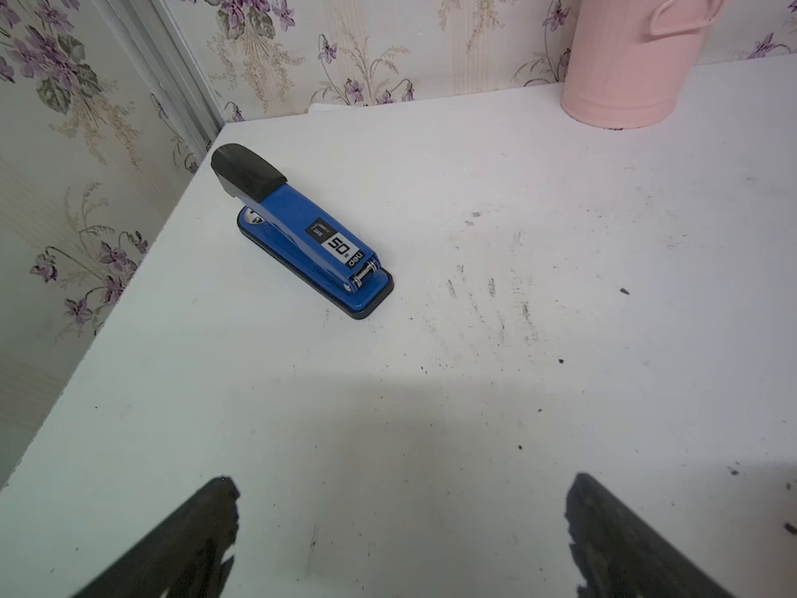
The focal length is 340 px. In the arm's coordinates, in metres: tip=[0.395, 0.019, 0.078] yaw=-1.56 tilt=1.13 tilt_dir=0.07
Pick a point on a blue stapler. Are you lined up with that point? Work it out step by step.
Blue stapler: at (288, 225)
Going straight down, the gripper lands at: (425, 523)
Offset right in the picture ~ -0.073 m
Offset up in the picture ~ 0.144 m
Picture right, in the arm's axes = (cos(yaw), sin(yaw)) = (cos(-1.56), sin(-1.56)) = (0.011, -1.000)
Picture up, in the arm's axes = (-sin(yaw), cos(yaw)) = (1.000, 0.011)
Move = offset right * picture right + offset up * picture up = -0.073 * (0.011, -1.000) + 0.144 * (1.000, 0.011) = (0.143, 0.075) m
Target = tip + move = (0.395, 0.019) + (0.143, 0.075) = (0.538, 0.094) m
Distance to move = sqrt(0.143**2 + 0.075**2) = 0.161 m
Lined up (within 0.02 m)? 0.161 >= 0.02, so no
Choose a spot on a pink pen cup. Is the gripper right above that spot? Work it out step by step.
Pink pen cup: at (638, 40)
Going straight down, the gripper lands at: (425, 523)
Offset right in the picture ~ 0.167 m
Offset up in the picture ~ 0.256 m
Picture right, in the arm's axes = (cos(yaw), sin(yaw)) = (cos(-1.56), sin(-1.56)) = (0.011, -1.000)
Picture up, in the arm's axes = (-sin(yaw), cos(yaw)) = (1.000, 0.011)
Move = offset right * picture right + offset up * picture up = 0.167 * (0.011, -1.000) + 0.256 * (1.000, 0.011) = (0.258, -0.164) m
Target = tip + move = (0.395, 0.019) + (0.258, -0.164) = (0.653, -0.145) m
Distance to move = sqrt(0.258**2 + (-0.164)**2) = 0.306 m
Lined up (within 0.02 m)? 0.306 >= 0.02, so no
